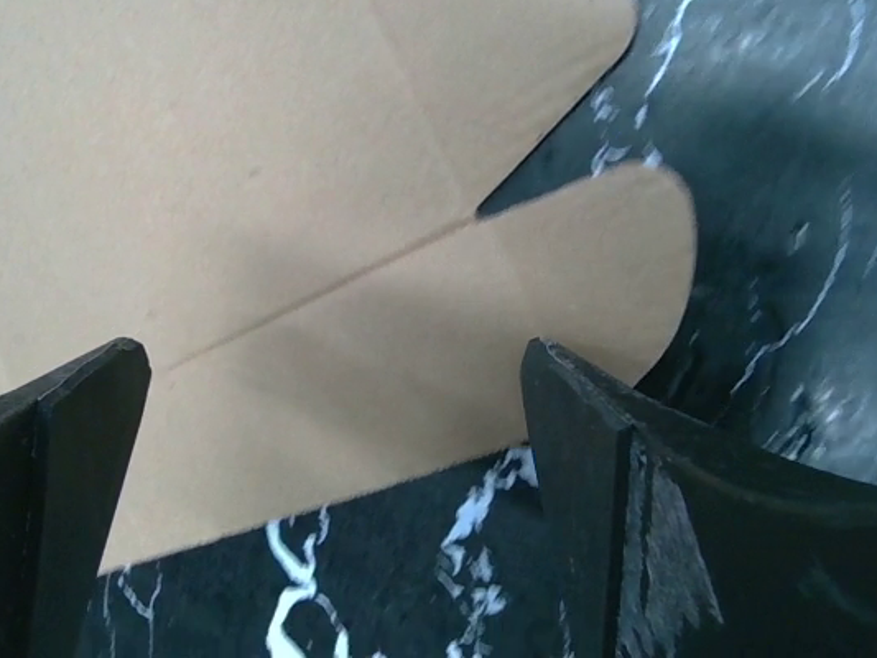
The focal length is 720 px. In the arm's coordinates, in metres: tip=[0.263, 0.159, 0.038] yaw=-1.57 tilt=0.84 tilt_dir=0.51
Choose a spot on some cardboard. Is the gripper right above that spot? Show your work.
Cardboard: at (208, 78)
Going straight down, the gripper lands at: (384, 327)
Error right in the image ≈ -0.048 m
Error up in the image ≈ 0.060 m
Image right, in the arm's axes = (cos(yaw), sin(yaw)) = (cos(-1.57), sin(-1.57)) = (0.001, -1.000)
Image up, in the arm's axes = (-sin(yaw), cos(yaw)) = (1.000, 0.001)
Move = error right × image right + error up × image up = -0.048 × (0.001, -1.000) + 0.060 × (1.000, 0.001) = (0.060, 0.048) m
Target = tip + move = (0.263, 0.159) + (0.060, 0.048) = (0.323, 0.207) m
Distance to move = √(0.060² + 0.048²) = 0.077 m
Lined up (within 0.02 m)? 0.077 ≥ 0.02, so no
